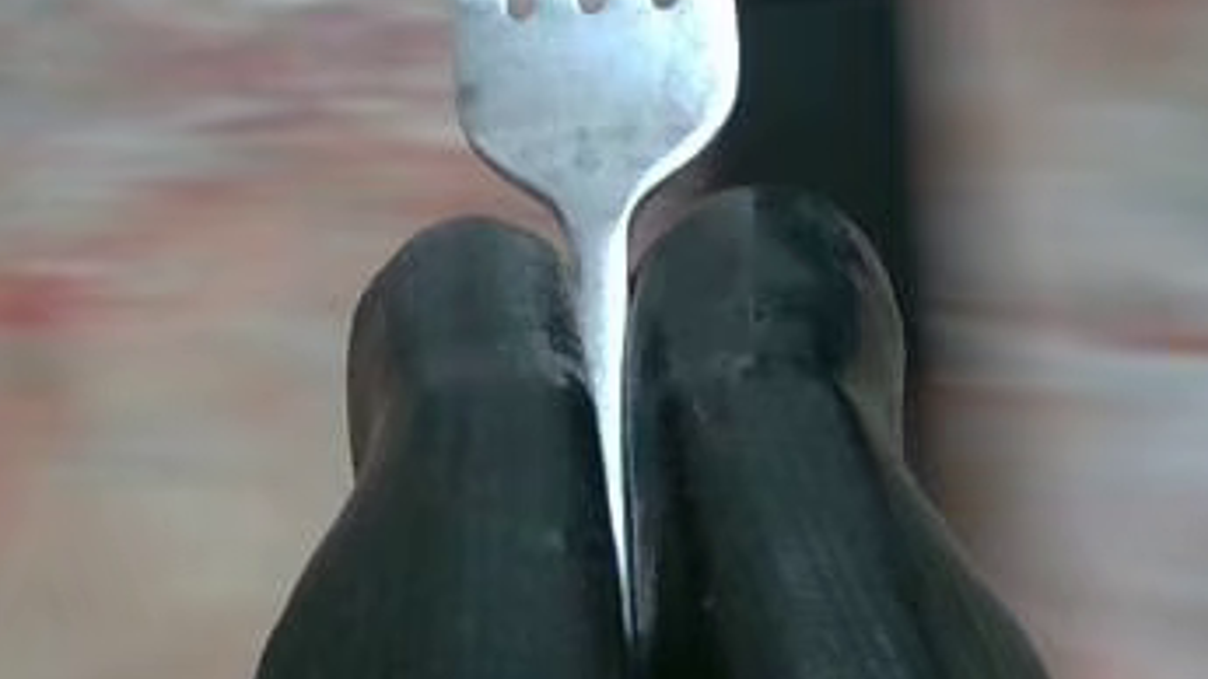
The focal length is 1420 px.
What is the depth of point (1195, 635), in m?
0.209
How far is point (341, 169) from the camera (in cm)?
41.8
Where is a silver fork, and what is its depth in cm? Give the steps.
Position in the image: (586, 106)
Edge pixels: (465, 118), (727, 112)
Span in pixels = sqrt((727 - 465)^2 + (118 - 112)^2) = 262 px
Actual span: about 2.1 cm
Distance from the camera = focal length * actual span / span in pixels = 1420 * 2.1 / 262 = 11.4 cm
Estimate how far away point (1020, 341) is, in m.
0.280
